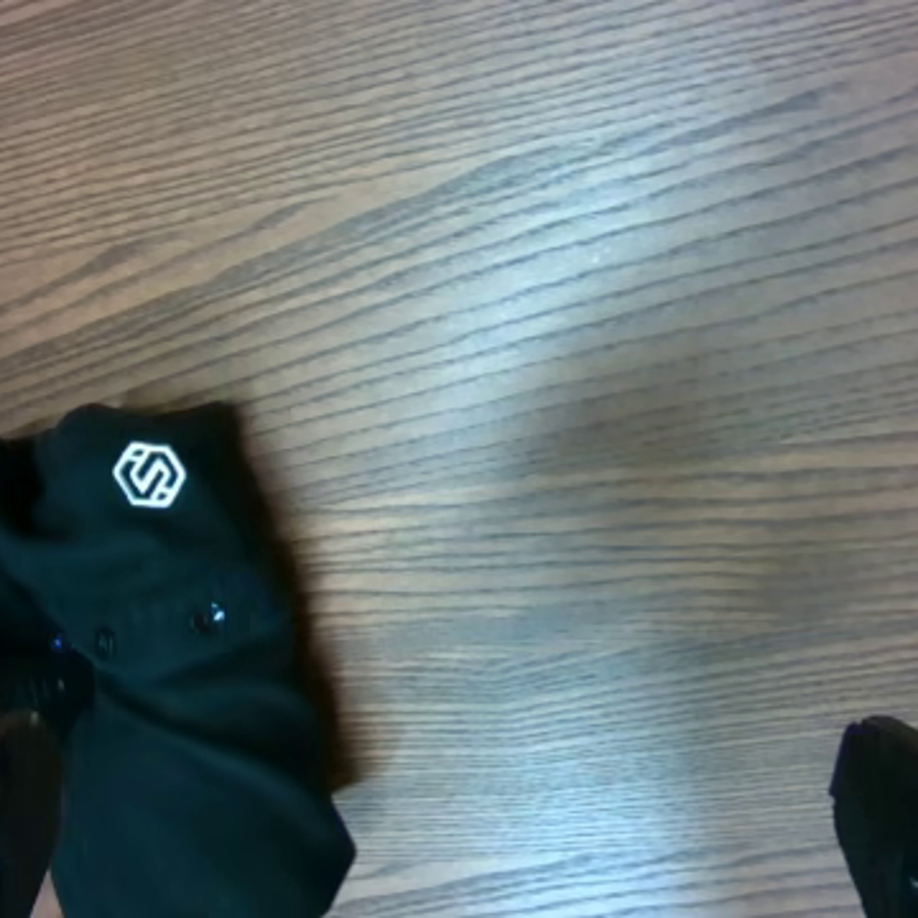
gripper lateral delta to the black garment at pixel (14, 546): Left by 16.1 cm
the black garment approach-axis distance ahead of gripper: 18.9 cm
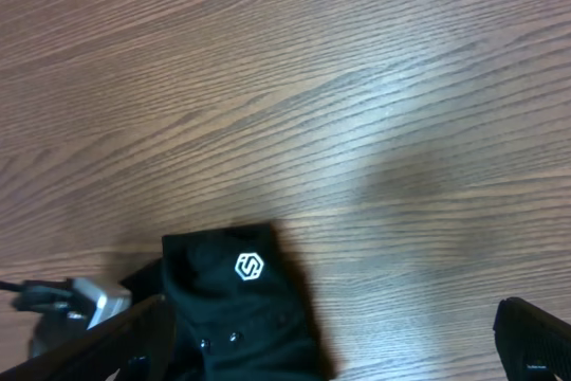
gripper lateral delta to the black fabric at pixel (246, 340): Left by 8.0 cm
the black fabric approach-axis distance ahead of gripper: 15.2 cm
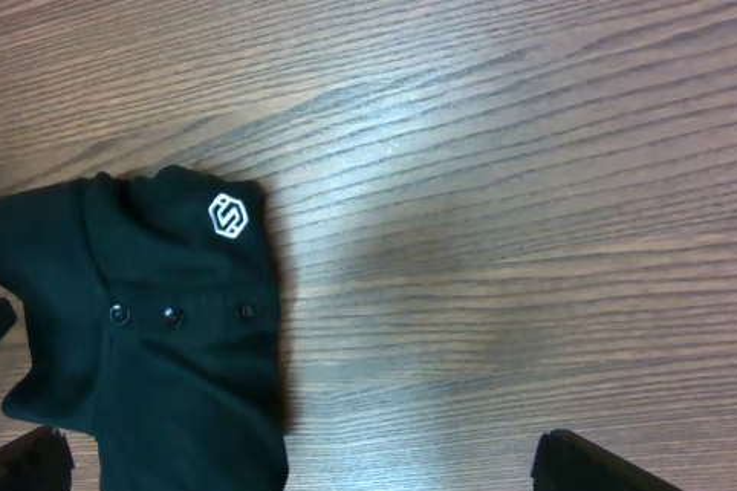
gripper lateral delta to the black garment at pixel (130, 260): Left by 10.4 cm
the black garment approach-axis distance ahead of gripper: 20.3 cm
